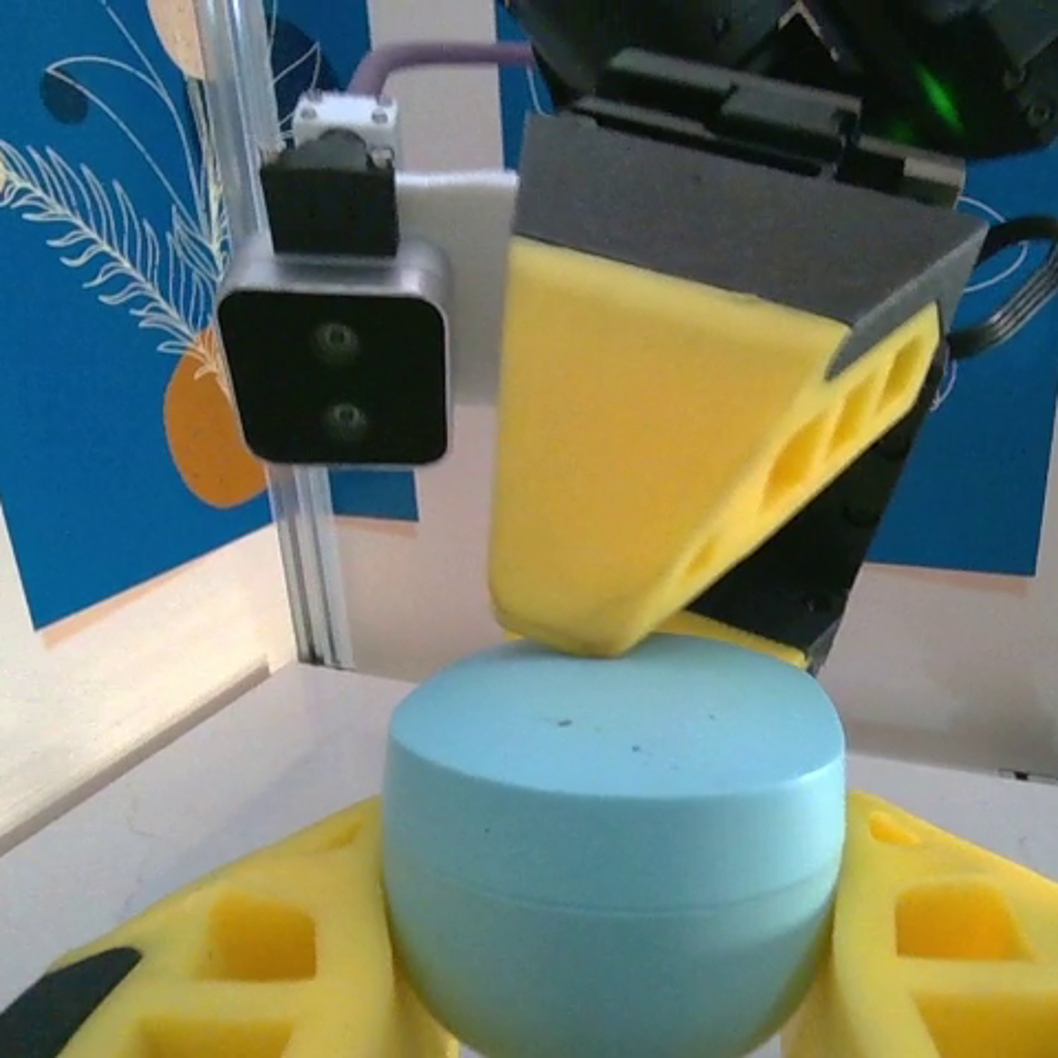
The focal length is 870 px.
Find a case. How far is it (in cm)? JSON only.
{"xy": [605, 816], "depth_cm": 6.0}
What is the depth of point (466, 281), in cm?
17.1
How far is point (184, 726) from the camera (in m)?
0.737
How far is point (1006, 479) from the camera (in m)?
0.628
